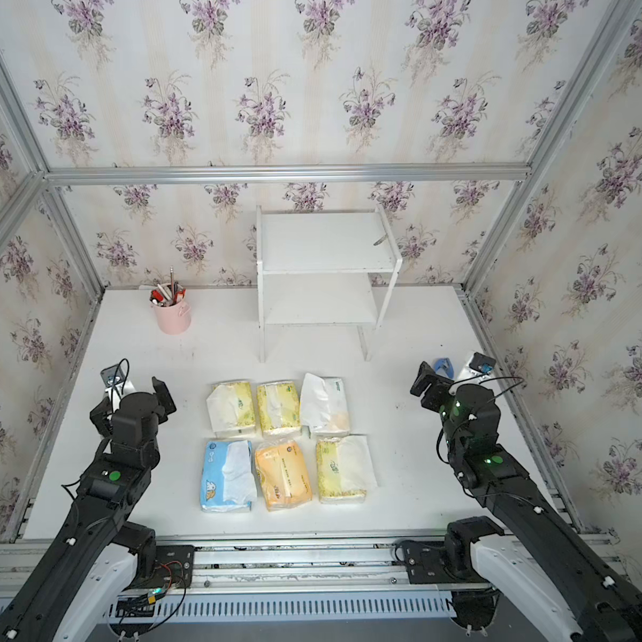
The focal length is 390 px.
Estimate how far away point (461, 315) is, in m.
1.175
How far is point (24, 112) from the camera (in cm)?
84.9
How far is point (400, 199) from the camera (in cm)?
105.6
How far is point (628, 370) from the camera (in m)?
0.746
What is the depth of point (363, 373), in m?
1.040
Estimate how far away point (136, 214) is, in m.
1.068
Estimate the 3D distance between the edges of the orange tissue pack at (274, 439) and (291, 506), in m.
0.141
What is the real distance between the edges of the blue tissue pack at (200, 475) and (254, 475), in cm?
11.4
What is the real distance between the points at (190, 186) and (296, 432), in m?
0.671
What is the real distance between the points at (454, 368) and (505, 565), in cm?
53.9
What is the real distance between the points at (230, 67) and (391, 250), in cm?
50.9
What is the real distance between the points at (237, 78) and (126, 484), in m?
0.809
